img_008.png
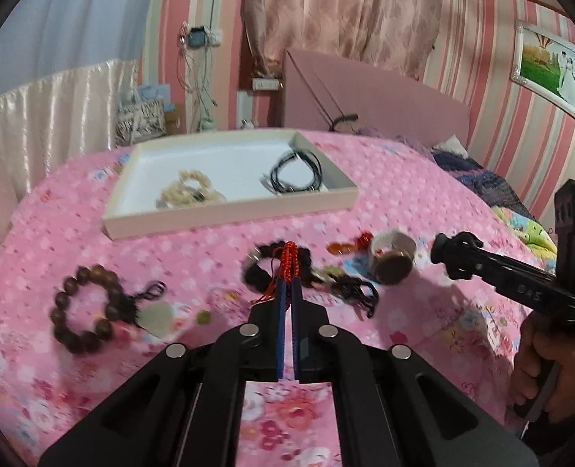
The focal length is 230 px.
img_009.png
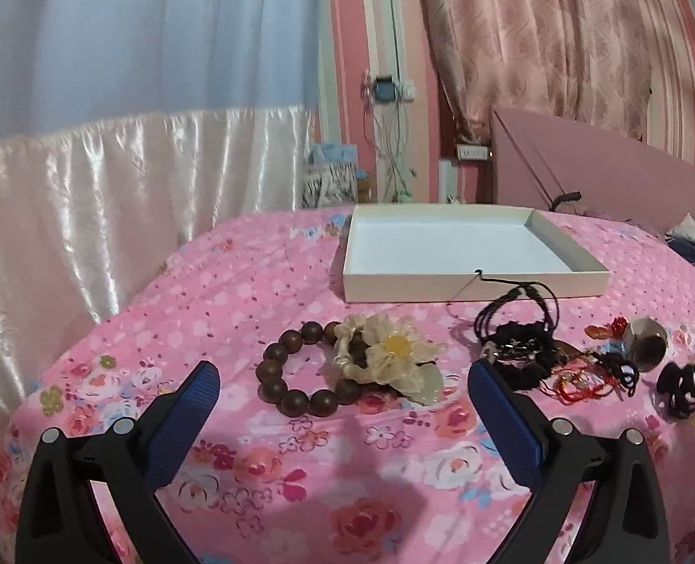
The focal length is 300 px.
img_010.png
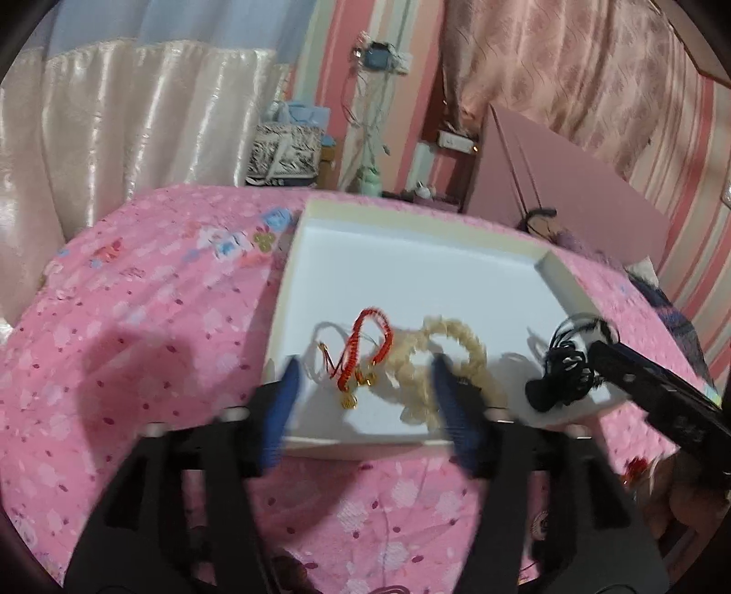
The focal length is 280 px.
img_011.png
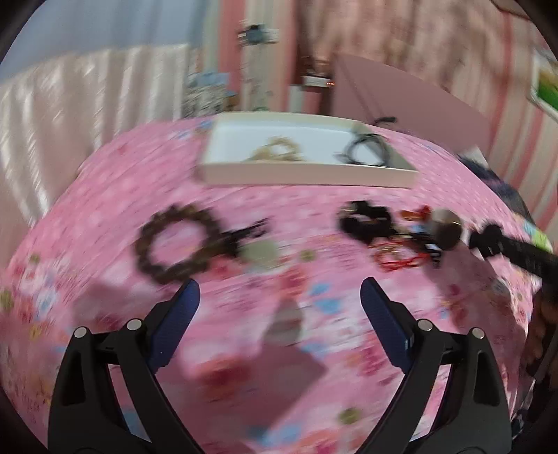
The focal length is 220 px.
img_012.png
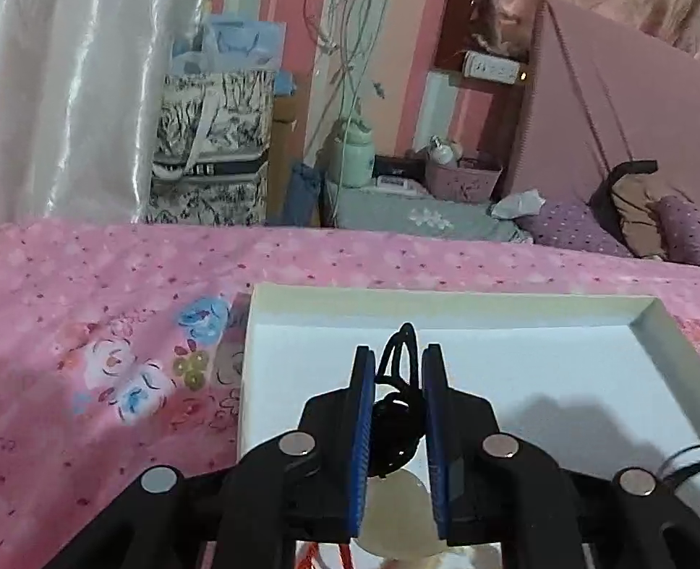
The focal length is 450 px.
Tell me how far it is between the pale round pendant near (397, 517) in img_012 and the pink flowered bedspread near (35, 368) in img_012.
Approximately 9.0 inches.
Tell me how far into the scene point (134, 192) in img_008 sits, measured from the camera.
Approximately 11.6 inches.
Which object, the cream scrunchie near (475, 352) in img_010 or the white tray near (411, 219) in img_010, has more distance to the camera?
The white tray.
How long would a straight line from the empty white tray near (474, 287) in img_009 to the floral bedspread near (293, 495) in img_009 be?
Approximately 9.7 inches.
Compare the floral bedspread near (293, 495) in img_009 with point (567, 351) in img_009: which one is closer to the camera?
The floral bedspread near (293, 495) in img_009.
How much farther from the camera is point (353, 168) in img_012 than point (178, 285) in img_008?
35.0 inches.
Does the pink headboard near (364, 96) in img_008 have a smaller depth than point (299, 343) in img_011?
No.
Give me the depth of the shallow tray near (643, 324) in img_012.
Approximately 12.9 inches.
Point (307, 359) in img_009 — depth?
Approximately 9.6 inches.
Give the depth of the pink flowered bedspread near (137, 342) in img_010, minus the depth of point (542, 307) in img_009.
-3.1 inches.
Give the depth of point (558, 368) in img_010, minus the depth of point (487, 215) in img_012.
-36.1 inches.
